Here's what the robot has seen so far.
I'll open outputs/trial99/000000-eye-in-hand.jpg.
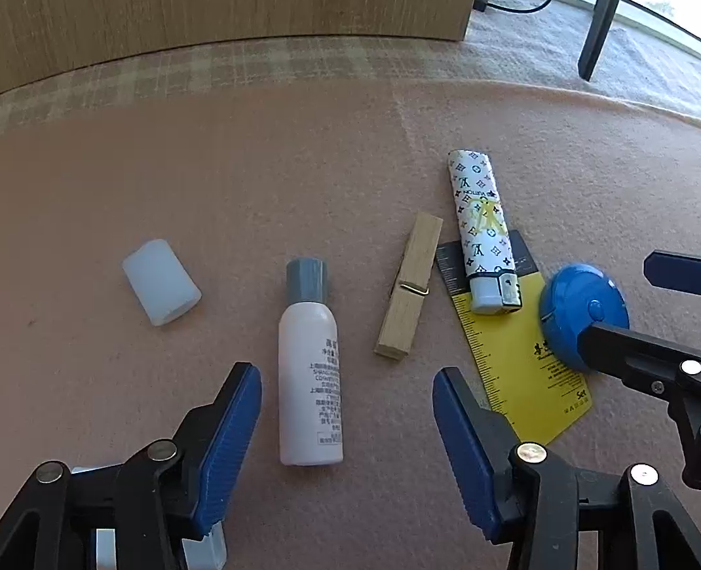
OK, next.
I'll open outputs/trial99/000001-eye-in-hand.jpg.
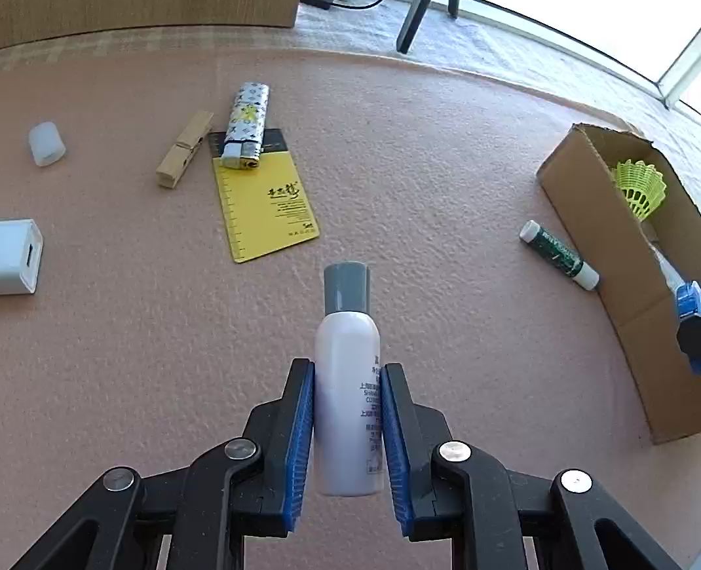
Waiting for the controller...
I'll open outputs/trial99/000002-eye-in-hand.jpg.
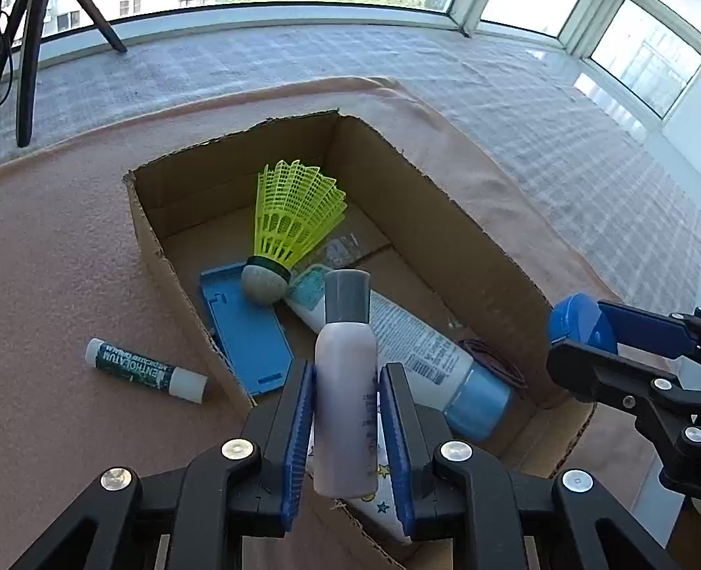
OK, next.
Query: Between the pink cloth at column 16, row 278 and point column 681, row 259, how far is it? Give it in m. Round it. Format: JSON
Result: {"estimate_m": 0.81}
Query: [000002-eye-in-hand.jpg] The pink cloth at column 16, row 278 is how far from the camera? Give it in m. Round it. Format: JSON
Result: {"estimate_m": 0.20}
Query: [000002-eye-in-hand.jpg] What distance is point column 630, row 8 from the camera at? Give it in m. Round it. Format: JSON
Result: {"estimate_m": 0.91}
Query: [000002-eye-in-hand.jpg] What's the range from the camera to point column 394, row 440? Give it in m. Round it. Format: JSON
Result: {"estimate_m": 0.09}
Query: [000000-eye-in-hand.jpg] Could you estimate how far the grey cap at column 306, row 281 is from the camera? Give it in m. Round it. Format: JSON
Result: {"estimate_m": 0.14}
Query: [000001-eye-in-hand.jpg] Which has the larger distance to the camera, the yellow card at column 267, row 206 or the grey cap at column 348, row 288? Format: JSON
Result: {"estimate": "yellow card"}
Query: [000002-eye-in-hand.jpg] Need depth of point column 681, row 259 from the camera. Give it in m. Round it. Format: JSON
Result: {"estimate_m": 0.49}
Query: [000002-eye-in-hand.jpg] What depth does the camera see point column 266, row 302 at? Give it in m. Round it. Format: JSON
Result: {"estimate_m": 0.22}
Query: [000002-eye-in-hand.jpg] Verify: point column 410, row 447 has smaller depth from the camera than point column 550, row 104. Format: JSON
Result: {"estimate": true}
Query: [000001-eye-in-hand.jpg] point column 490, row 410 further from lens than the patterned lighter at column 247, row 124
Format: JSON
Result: {"estimate": false}
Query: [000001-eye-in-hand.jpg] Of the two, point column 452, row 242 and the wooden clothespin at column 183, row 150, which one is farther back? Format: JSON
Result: {"estimate": "point column 452, row 242"}
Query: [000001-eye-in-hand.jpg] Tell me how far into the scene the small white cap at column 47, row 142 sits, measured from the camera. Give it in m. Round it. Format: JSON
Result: {"estimate_m": 0.19}
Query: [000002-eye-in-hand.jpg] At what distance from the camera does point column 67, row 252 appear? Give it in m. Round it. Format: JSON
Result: {"estimate_m": 0.22}
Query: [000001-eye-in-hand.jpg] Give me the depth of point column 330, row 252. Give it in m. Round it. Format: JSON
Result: {"estimate_m": 0.22}
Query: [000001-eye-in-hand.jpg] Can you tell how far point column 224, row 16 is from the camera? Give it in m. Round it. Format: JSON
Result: {"estimate_m": 0.30}
